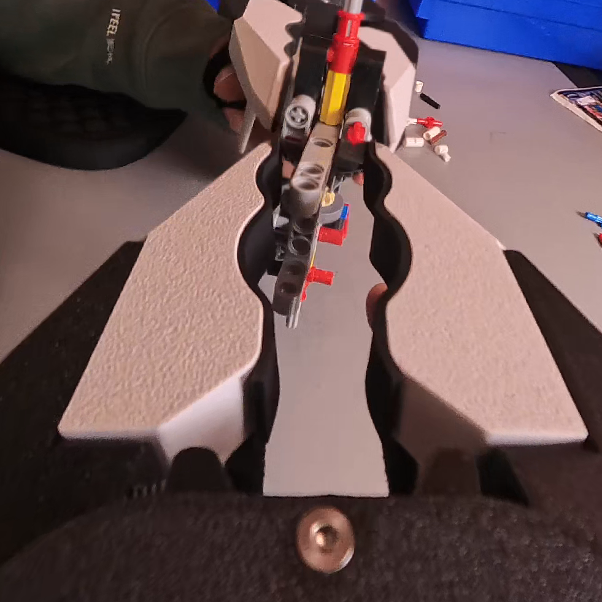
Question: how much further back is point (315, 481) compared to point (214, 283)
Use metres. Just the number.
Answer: 0.145

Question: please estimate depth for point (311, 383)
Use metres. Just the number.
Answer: 0.258

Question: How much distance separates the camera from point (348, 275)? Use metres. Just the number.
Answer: 0.302

